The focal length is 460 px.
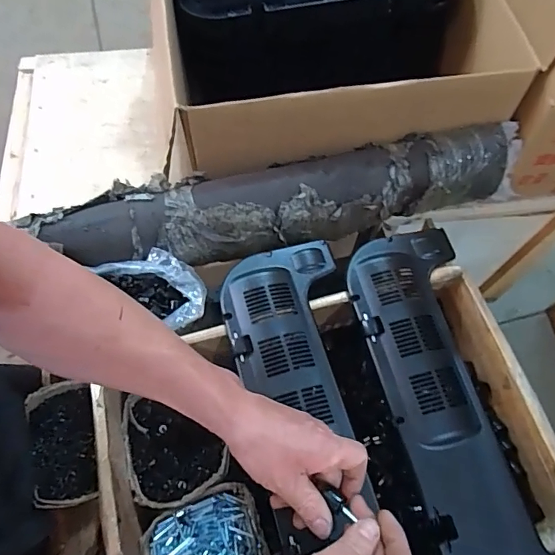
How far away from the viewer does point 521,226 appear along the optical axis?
1.047m

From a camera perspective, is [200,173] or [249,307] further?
[200,173]

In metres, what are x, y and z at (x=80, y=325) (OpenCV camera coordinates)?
(-0.167, 0.041, 0.393)

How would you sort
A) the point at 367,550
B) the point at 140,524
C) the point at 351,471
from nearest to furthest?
the point at 367,550
the point at 351,471
the point at 140,524

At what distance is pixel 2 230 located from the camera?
38.9 cm

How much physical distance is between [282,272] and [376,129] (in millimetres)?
283

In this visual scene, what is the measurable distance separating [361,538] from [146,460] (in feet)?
1.156

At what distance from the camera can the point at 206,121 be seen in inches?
25.90

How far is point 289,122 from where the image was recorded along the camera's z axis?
0.684 meters

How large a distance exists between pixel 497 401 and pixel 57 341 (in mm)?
554

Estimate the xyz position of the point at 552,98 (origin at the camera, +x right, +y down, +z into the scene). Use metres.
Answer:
(0.407, -0.265, 0.687)

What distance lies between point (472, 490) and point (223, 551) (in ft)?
1.073

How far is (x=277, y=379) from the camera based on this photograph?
55.8 centimetres

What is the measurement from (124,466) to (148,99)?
797 millimetres

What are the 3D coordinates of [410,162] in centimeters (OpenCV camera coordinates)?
(20.6, -17.9, 72.2)

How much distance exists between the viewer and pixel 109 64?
1.071 meters

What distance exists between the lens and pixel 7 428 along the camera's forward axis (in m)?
0.570

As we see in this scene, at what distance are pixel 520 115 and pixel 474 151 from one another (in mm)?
96

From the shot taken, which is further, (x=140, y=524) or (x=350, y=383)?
(x=350, y=383)

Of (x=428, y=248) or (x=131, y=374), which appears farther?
(x=428, y=248)

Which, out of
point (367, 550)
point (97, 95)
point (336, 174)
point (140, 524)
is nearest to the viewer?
point (367, 550)

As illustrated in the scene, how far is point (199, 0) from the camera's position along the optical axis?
2.578 feet

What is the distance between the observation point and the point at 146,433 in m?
0.654
